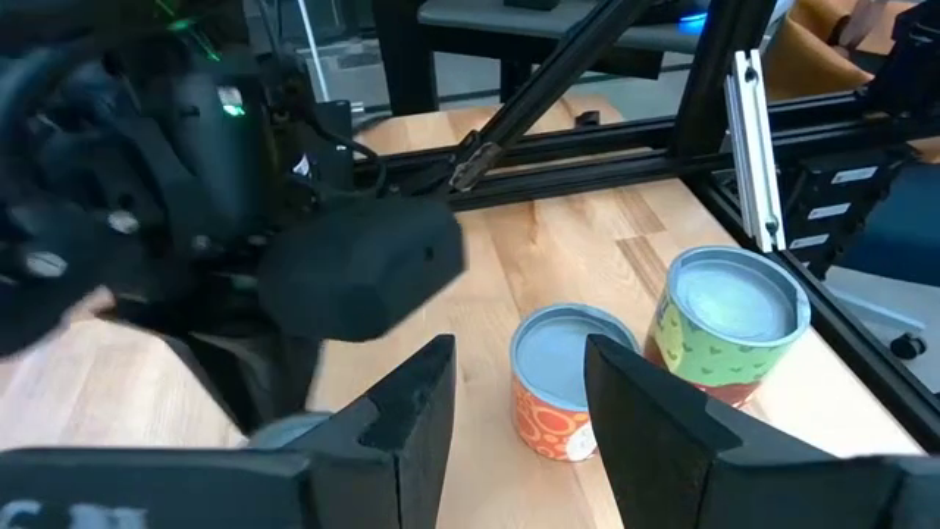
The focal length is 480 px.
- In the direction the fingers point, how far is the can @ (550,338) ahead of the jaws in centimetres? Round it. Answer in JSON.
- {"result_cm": 12}
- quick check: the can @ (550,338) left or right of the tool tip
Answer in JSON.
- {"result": "right"}
